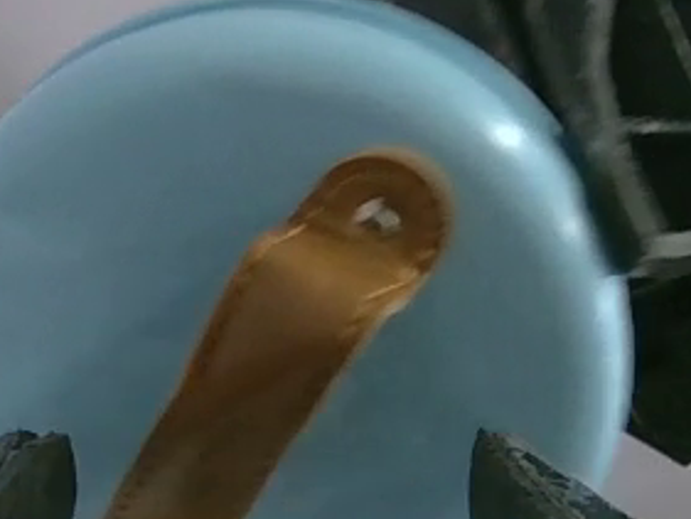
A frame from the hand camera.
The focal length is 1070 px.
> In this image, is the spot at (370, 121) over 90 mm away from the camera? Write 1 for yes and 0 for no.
1
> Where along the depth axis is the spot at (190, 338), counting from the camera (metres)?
That's 0.155 m.
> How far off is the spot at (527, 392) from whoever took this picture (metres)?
The camera is 0.157 m from the spot at (527, 392).
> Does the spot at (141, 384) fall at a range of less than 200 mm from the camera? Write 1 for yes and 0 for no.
1
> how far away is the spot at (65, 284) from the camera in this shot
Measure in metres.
Estimated at 0.154 m.
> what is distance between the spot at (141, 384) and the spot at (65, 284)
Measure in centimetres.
Estimated: 1.9 cm.
